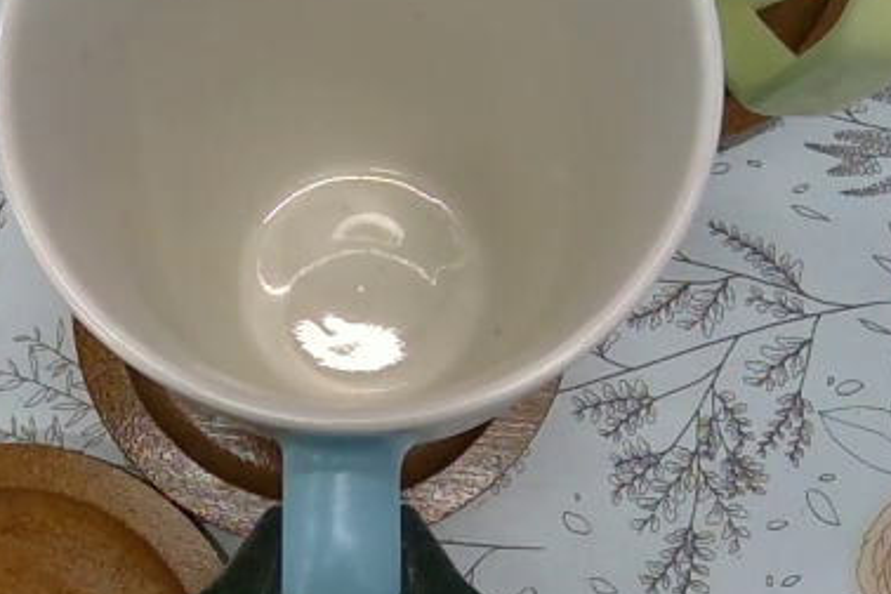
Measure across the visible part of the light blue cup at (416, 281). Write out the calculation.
Actual size ≈ 6.3 cm
Edges: (53, 281), (649, 281)
Apparent size = 649 − 53 = 596 px
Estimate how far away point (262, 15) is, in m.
0.14
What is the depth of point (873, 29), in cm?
11.8
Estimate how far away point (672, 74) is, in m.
0.11
